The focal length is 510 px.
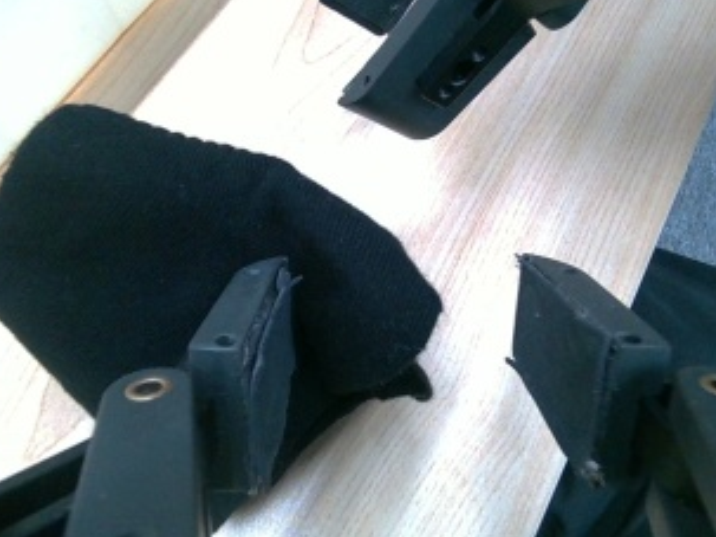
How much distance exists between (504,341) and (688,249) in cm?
75.3

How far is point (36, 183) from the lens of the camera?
0.098 metres

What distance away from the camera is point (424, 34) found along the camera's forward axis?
4.09 inches

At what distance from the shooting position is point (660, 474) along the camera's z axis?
0.222ft

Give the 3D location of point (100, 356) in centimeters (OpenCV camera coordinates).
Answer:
(-5.5, 1.9, 10.8)

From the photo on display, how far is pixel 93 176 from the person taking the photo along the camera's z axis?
0.098m

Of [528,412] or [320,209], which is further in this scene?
[528,412]

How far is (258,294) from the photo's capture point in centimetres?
8.1

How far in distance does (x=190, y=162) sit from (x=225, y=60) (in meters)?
0.102

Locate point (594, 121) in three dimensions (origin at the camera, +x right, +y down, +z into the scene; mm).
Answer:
(82, -51, 177)

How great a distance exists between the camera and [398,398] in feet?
0.481

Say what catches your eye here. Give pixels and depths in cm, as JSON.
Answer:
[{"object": "black knitted cloth", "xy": [171, 251], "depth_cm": 10.6}]

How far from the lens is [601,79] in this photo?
7.21 inches

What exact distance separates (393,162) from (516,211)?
43 millimetres

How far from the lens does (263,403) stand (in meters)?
0.076

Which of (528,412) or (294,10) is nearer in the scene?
(528,412)

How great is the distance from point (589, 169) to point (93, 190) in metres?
0.149

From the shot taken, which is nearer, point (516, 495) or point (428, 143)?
point (516, 495)
